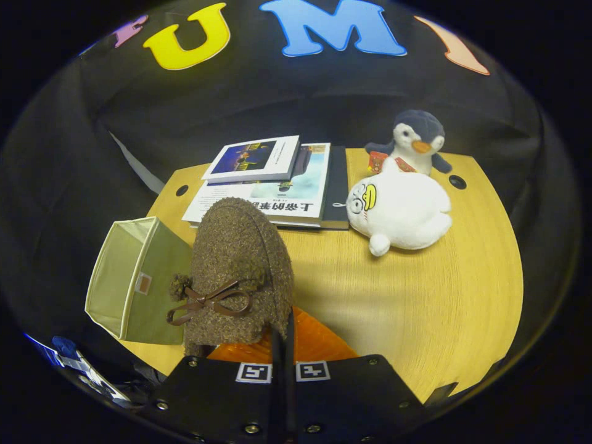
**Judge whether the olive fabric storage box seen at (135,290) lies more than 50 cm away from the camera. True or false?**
False

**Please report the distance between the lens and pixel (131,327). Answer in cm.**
~20 cm

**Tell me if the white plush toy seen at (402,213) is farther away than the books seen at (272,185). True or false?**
False

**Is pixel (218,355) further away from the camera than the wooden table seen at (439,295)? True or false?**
False

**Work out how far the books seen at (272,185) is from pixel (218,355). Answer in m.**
~0.40 m

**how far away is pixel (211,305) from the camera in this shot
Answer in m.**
~0.10 m

